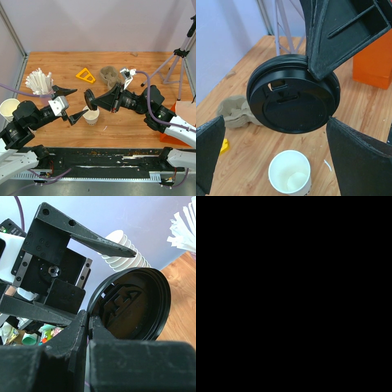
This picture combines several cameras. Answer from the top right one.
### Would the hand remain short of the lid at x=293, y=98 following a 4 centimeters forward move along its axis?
no

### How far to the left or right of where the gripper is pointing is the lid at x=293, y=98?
right by 1.5 centimeters

